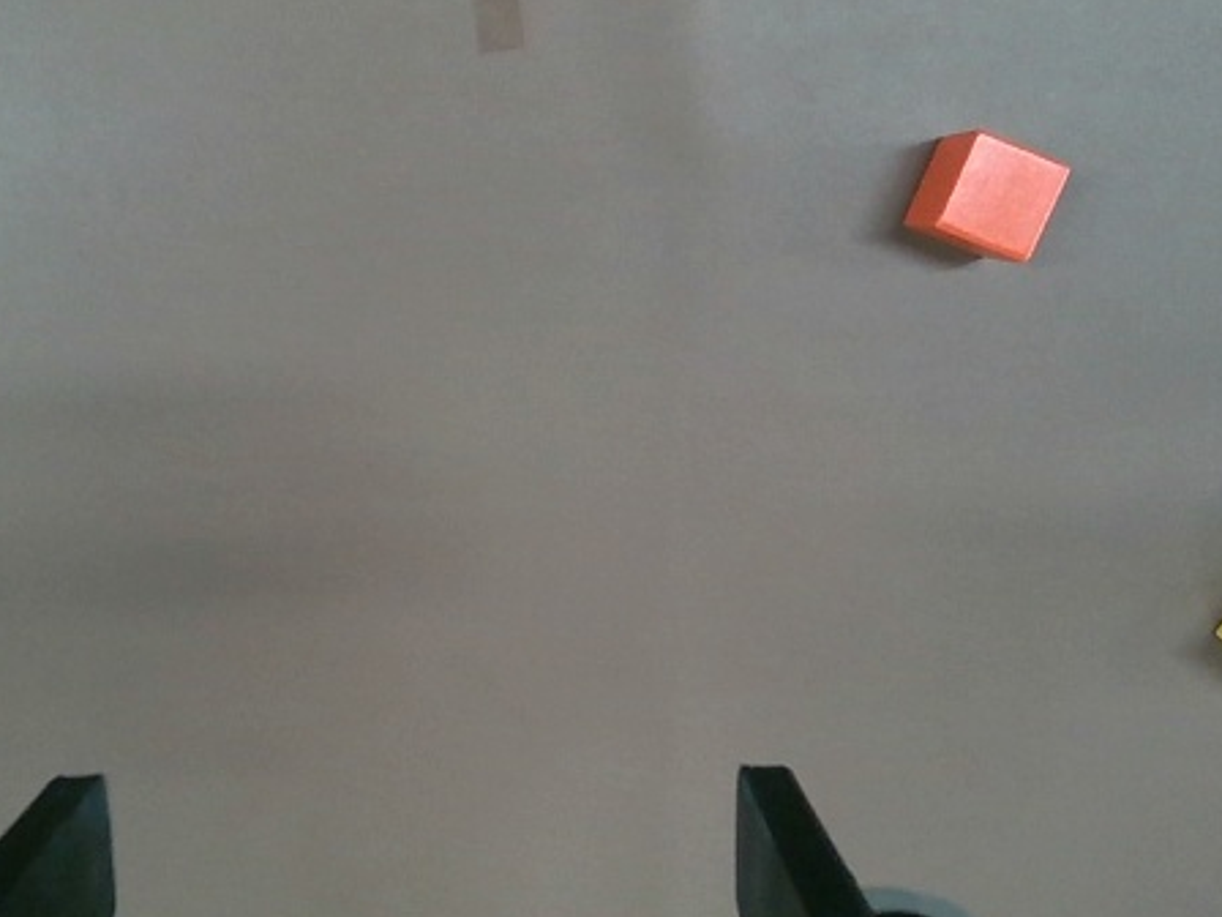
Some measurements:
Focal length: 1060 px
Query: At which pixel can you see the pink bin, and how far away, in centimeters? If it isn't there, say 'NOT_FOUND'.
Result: NOT_FOUND
